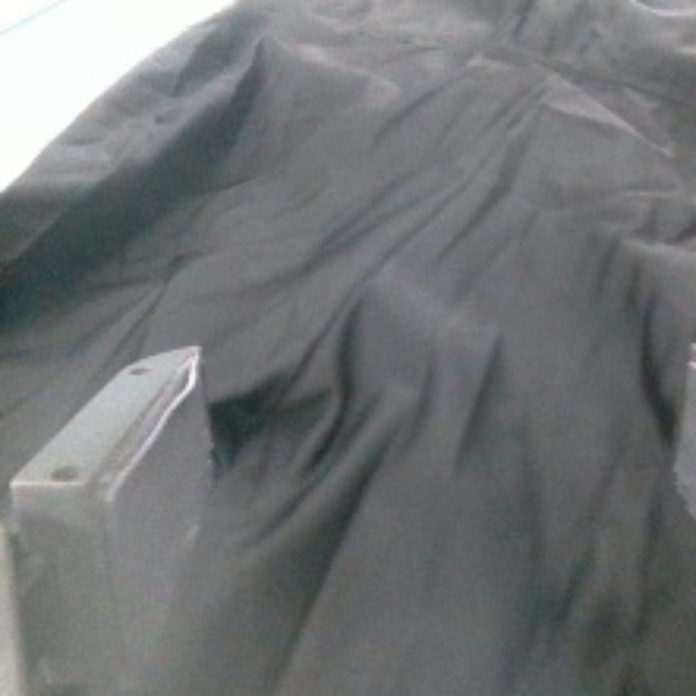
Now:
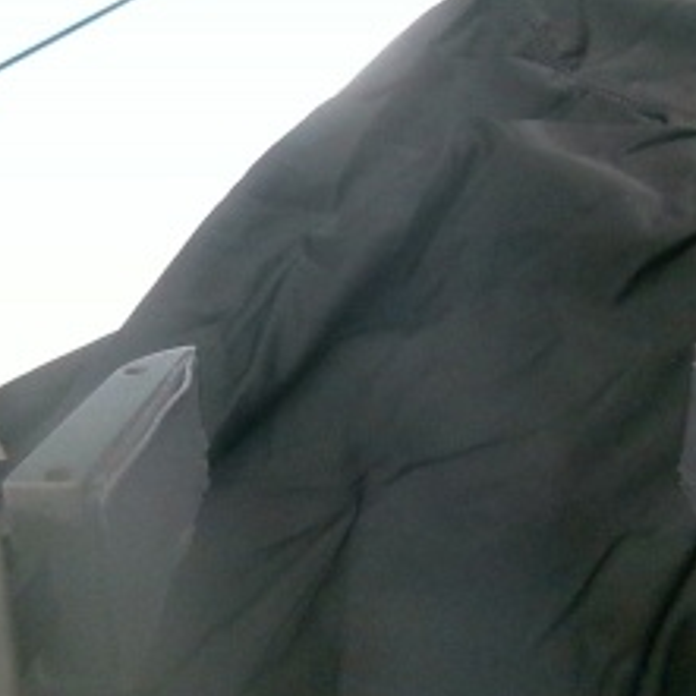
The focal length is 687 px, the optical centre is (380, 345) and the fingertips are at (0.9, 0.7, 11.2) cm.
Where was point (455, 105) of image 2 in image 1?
[262, 38]
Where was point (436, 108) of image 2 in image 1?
[247, 38]
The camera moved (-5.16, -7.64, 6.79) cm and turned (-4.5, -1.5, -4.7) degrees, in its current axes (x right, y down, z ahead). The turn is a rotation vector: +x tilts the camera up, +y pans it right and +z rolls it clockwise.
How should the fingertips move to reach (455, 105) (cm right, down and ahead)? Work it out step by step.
Same point in image 1: (262, 38)
Lens distortion: small
With the camera's turn undone = (262, 38) rotated by (4.5, 1.5, 4.7) degrees = (305, -36)
Disparity in x = 305 - 455 = -150 px
Pixels from centre = 305 - 380 = -75 px
Depth = (focal length · move right - pixels from centre · move ahead) / disparity = (687 · (-5.16) - (-75) · 6.79) / (-150) = (-3544.92 - (-509.25)) / (-150) = -3035.67 / (-150) = 20.2 cm
Right of the camera = (x - centre x) · depth / focal length = (455 - 380) · 20.2 / 687 = 2.2 cm
Down from the camera = (y - centre y) · depth / focal length = (105 - 345) · 20.2 / 687 = -7.1 cm
From the fingertips = (right, down, depth) - fingertips = (2.2, -7.1, 20.2) - (0.9, 0.7, 11.2) = (1.3, -7.8, 9.0) cm
Between the fingers? no
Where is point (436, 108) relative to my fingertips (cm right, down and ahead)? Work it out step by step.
Same point in image 1: (247, 38)
Lens distortion: small
With the camera's turn undone = (247, 38) rotated by (4.5, 1.5, 4.7) degrees = (289, -37)
Disparity in x = 289 - 436 = -147 px
Pixels from centre = 289 - 380 = -91 px
Depth = (focal length · move right - pixels from centre · move ahead) / disparity = (687 · (-5.16) - (-91) · 6.79) / (-147) = (-3544.92 - (-617.89)) / (-147) = -2927.03 / (-147) = 19.9 cm
Right of the camera = (x - centre x) · depth / focal length = (436 - 380) · 19.9 / 687 = 1.6 cm
Down from the camera = (y - centre y) · depth / focal length = (108 - 345) · 19.9 / 687 = -6.9 cm
From the fingertips = (right, down, depth) - fingertips = (1.6, -6.9, 19.9) - (0.9, 0.7, 11.2) = (0.7, -7.6, 8.7) cm
Between the fingers? no
